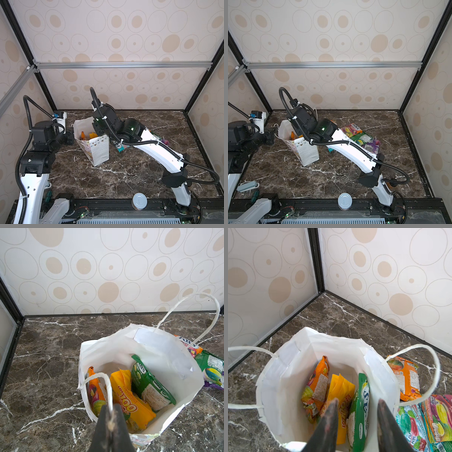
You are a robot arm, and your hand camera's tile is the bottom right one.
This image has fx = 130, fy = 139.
(1) How far is the teal packet at (409, 422) from my fingertips? (Unit: cm) Return JSON.
Solution: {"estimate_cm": 38.2}
